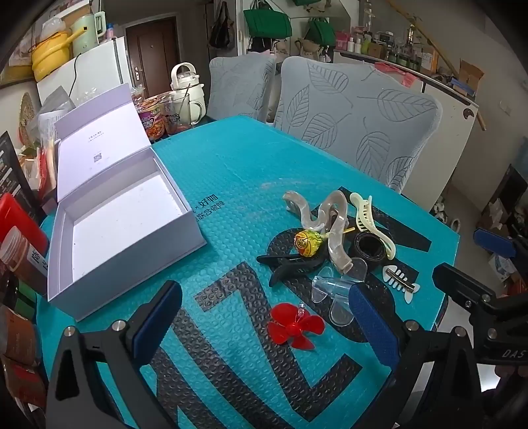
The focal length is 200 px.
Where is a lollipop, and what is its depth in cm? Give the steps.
Pixel: (309, 243)
Edges: (307, 257), (312, 230)
Size in pixels = sqrt((312 - 307)**2 + (257 - 230)**2) = 27 px
Real size ~ 2.7 cm
Distance from the camera = focal length * real size / size in pixels = 200 * 2.7 / 27 = 20.0 cm
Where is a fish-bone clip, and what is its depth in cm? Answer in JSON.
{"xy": [401, 284], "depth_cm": 18.8}
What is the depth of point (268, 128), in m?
0.433
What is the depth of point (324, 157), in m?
0.359
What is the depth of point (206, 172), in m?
0.341
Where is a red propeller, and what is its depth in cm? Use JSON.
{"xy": [294, 326], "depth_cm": 15.2}
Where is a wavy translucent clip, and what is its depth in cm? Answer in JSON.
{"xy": [333, 221], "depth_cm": 21.7}
